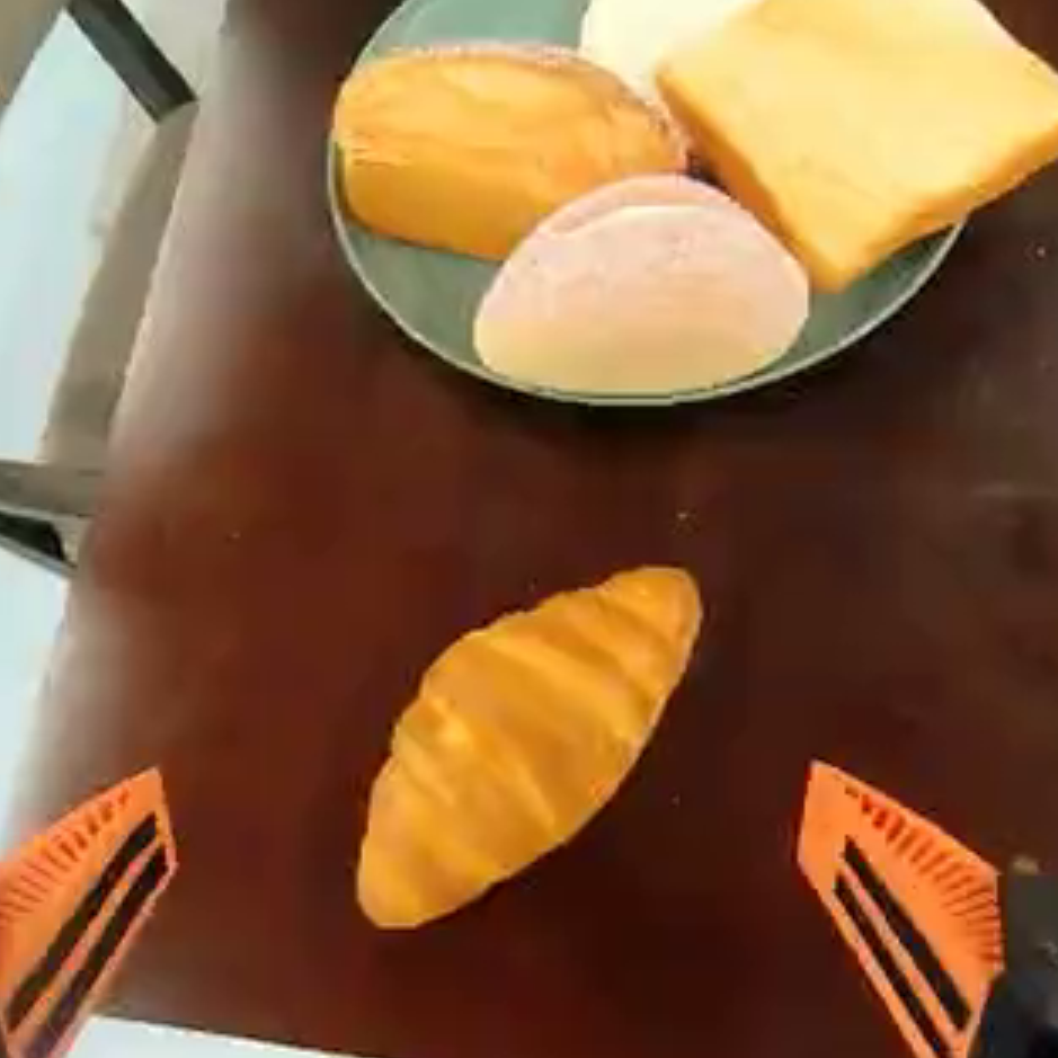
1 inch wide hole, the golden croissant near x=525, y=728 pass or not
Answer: No.
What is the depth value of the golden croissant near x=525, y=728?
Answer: 23.2 centimeters, roughly.
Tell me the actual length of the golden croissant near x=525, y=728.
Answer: Around 14.0 centimeters, longest side.
